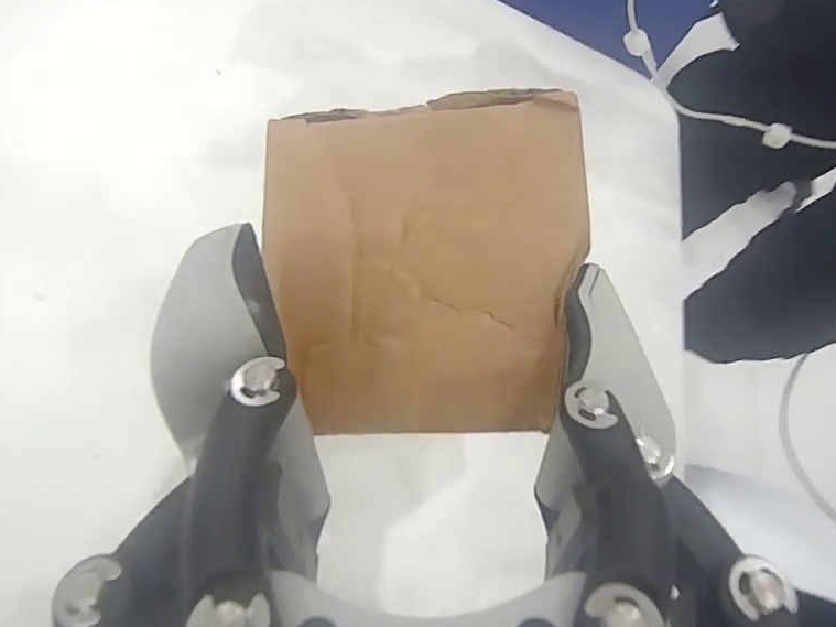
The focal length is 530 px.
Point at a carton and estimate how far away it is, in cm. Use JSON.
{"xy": [420, 251], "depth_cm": 12.7}
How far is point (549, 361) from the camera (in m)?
0.12
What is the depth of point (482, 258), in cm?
12.5
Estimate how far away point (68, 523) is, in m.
0.19
